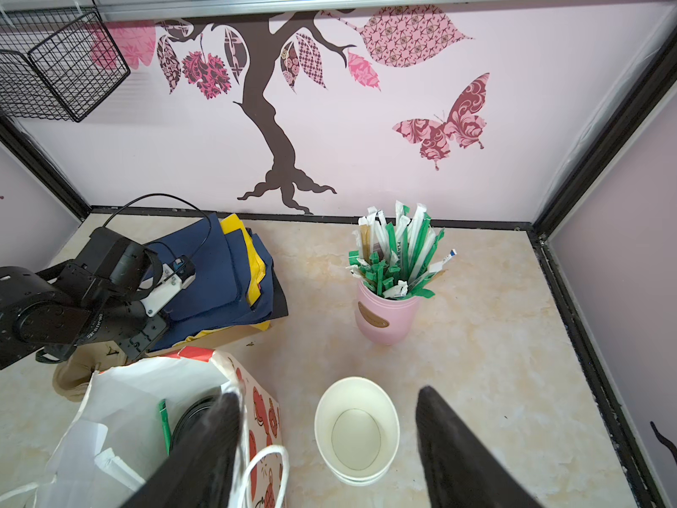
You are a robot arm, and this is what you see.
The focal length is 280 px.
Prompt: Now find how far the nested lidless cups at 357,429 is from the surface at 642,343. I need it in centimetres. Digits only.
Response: 46.8

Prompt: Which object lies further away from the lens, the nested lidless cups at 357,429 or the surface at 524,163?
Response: surface at 524,163

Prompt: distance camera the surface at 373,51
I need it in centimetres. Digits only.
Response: 46.2

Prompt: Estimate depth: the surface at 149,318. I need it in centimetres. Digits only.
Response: 42.3

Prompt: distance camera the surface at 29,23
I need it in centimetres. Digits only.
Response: 42.2

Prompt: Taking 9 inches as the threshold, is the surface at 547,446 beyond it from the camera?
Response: yep

